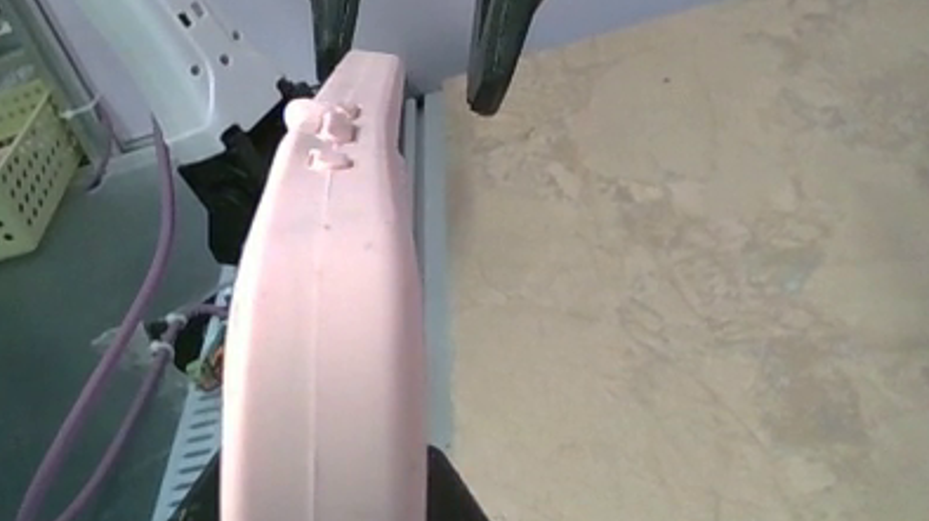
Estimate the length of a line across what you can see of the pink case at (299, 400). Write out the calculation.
True size ≈ 1.4 cm
Opposite edges: (225, 400), (423, 400)
Apparent size = 423 − 225 = 198 px
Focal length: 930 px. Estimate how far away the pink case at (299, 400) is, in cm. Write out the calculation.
Distance = focal length × true size ÷ apparent size = 930 × 1.4 ÷ 198 = 6.6 cm
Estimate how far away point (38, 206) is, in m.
0.813
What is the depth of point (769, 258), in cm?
49.1
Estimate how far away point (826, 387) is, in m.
0.416
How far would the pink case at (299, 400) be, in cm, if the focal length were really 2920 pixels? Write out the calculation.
Distance = focal length × true size ÷ apparent size = 2920 × 1.4 ÷ 198 = 20.6 cm
